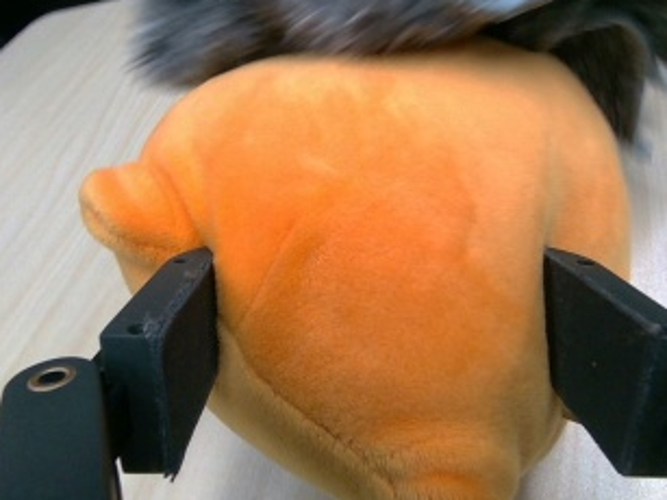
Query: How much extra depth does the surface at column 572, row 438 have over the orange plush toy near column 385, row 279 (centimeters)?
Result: approximately 6 centimeters
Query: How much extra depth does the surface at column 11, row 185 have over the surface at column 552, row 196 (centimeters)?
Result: approximately 23 centimeters
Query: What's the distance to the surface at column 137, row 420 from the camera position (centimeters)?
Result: approximately 7 centimeters
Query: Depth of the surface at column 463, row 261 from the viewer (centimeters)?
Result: approximately 8 centimeters
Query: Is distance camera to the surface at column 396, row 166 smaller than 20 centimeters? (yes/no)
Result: yes
